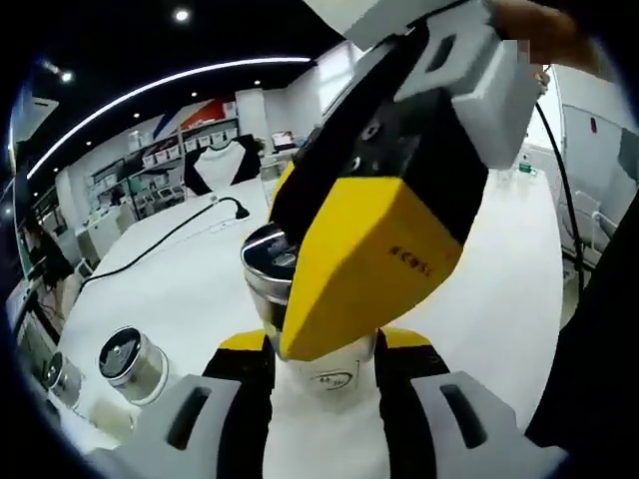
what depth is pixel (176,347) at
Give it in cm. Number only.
16
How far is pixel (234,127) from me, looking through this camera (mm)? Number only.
3963
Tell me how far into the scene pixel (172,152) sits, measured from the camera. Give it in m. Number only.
3.40
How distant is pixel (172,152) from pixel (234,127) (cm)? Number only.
154
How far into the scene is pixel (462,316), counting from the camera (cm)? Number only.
16
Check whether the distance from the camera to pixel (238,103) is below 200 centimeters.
Nope
